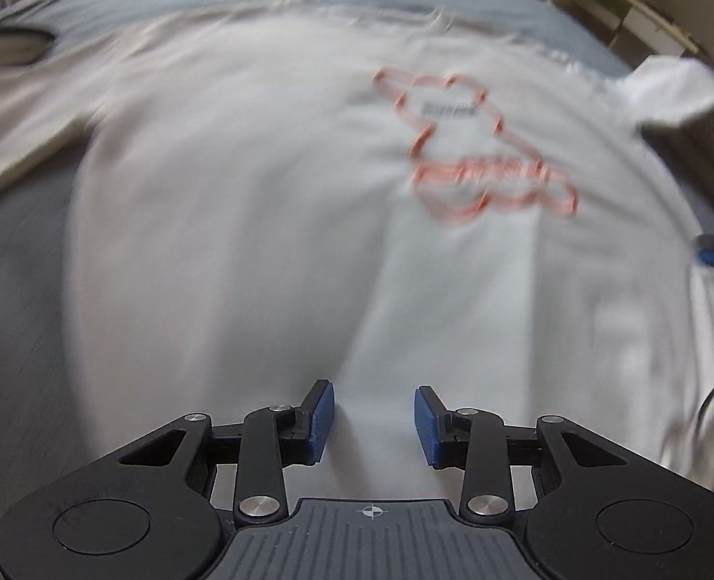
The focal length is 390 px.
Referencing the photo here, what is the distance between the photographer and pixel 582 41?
0.571m

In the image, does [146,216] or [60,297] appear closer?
[60,297]

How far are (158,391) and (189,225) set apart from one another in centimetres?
8.1

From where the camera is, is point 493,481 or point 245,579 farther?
point 493,481

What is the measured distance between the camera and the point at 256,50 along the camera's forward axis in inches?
10.79

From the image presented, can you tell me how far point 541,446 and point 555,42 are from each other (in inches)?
26.81

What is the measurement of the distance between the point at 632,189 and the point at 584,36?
0.627 meters

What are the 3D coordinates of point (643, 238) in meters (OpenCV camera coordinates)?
(0.234, -0.045, 0.253)

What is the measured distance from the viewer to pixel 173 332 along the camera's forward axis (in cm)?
14.9

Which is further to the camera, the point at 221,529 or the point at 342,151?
the point at 342,151

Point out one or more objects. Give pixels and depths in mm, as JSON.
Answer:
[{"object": "white T-shirt", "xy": [280, 212], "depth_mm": 190}]

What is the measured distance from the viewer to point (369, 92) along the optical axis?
0.870 ft

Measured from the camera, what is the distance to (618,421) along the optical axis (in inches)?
6.73

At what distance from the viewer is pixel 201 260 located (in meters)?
0.168

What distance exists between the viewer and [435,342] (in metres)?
0.173

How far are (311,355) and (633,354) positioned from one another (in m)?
0.195

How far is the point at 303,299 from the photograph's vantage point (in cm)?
17.0

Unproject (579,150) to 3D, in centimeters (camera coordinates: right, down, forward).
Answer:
(19.8, -12.8, 29.1)
